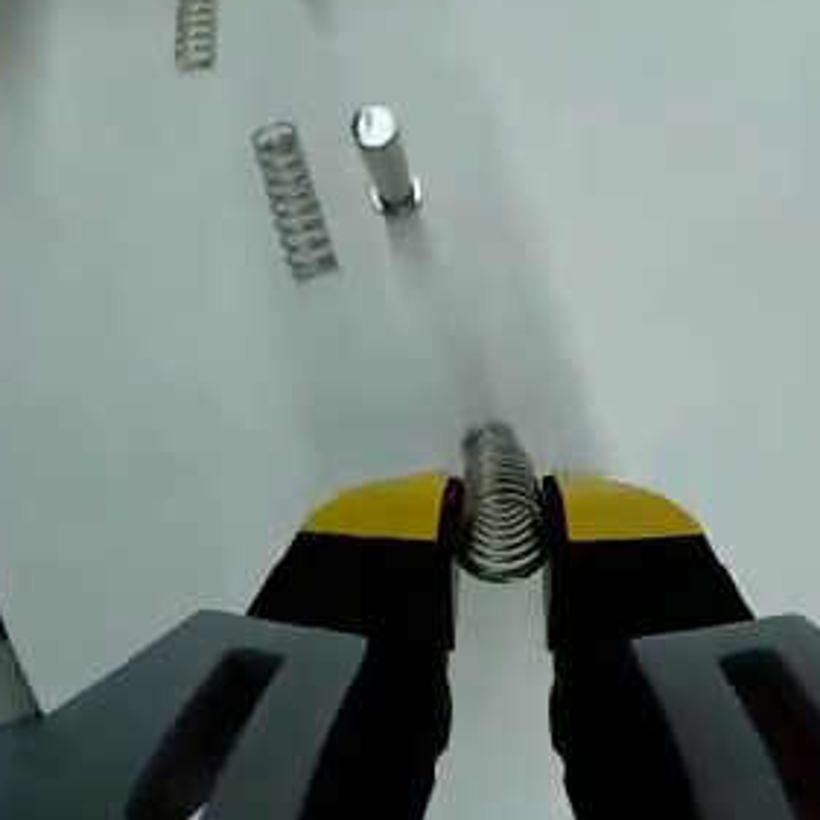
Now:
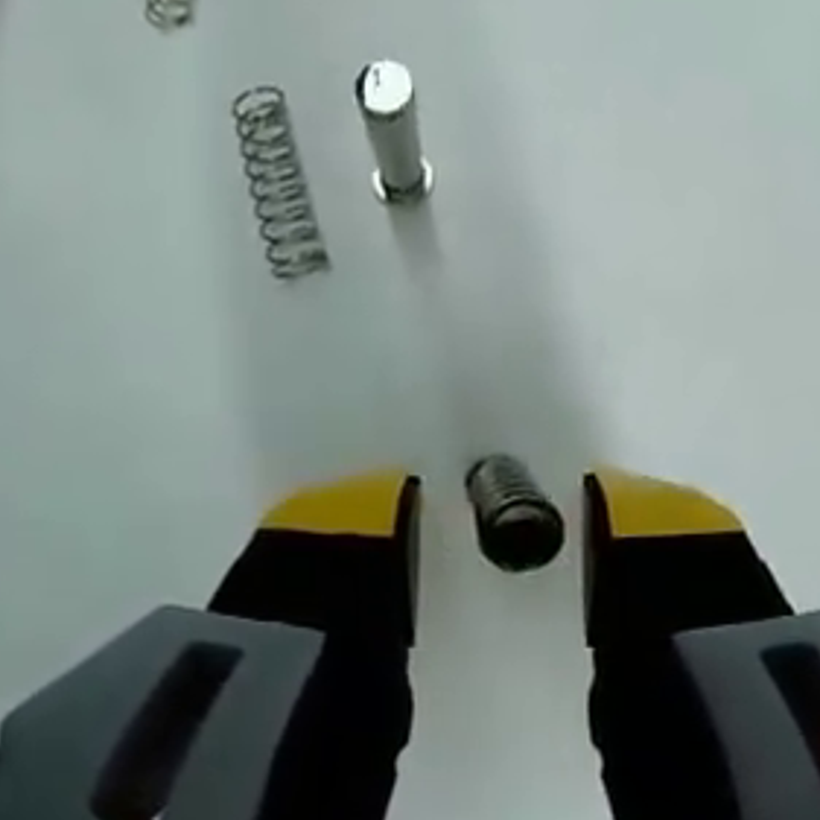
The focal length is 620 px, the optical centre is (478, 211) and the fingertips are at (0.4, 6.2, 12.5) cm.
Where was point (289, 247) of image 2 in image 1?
[305, 253]
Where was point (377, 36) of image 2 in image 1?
[375, 75]
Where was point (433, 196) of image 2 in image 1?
[423, 209]
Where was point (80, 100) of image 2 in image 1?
[118, 136]
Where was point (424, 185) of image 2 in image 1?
[415, 199]
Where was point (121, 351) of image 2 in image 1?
[165, 350]
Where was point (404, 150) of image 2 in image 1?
[395, 171]
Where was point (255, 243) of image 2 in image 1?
[276, 251]
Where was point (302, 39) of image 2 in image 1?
[311, 78]
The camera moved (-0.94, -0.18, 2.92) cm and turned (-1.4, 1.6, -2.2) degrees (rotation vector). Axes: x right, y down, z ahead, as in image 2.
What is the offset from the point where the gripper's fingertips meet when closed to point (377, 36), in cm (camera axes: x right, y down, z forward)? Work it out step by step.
Match in image 1: (375, 75)
Lens distortion: too large to triangulate
Estimated depth ≈ 18.6 cm
Right of the camera ≈ -3.1 cm
Down from the camera ≈ -5.5 cm
Offset = (right, down, depth) - fingertips = (-3.1, -5.5, 18.6) - (0.4, 6.2, 12.5) = (-3.5, -11.7, 6.1) cm
Between the fingers? no
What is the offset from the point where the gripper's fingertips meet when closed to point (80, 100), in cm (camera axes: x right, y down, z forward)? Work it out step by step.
Match in image 1: (118, 136)
Lens distortion: too large to triangulate
Estimated depth ≈ 17.6 cm
Right of the camera ≈ -13.5 cm
Down from the camera ≈ -3.7 cm
Offset = (right, down, depth) - fingertips = (-13.5, -3.7, 17.6) - (0.4, 6.2, 12.5) = (-13.9, -9.9, 5.1) cm
Between the fingers? no
